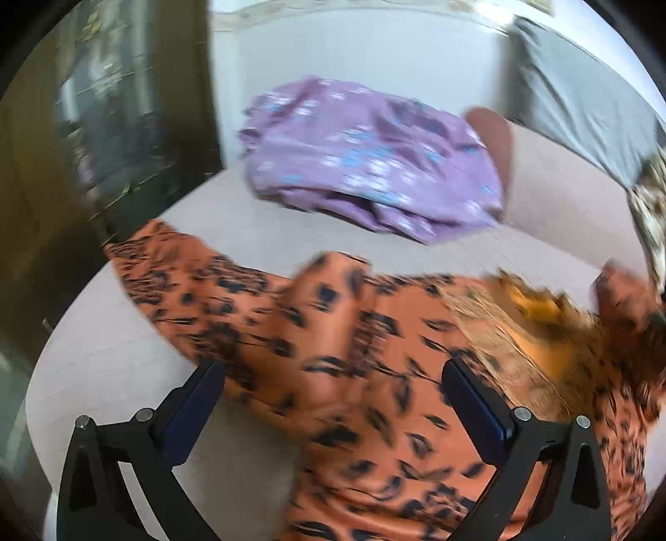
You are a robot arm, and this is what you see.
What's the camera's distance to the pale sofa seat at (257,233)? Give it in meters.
about 0.346 m
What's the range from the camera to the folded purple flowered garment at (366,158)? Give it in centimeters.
about 33.0 cm
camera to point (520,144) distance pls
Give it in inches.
about 14.3 in
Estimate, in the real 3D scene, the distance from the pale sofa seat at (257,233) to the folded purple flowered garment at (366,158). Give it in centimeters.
about 18.8 cm
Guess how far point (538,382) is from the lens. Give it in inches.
about 7.2 in
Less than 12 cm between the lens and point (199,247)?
no
